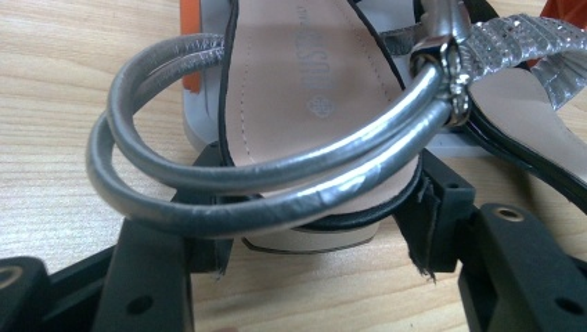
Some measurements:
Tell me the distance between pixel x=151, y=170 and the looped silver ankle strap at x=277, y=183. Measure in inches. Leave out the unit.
1.2
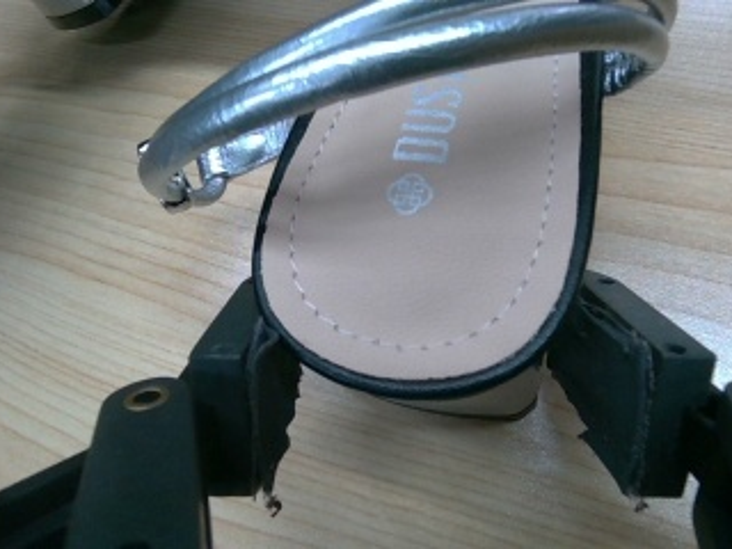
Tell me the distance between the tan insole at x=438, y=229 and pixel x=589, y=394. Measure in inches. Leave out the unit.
1.5
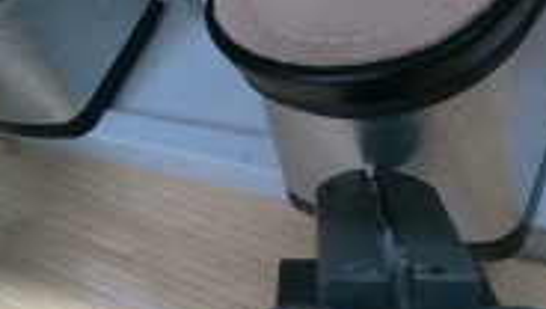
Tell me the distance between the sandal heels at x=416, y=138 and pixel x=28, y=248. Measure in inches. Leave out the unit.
5.0
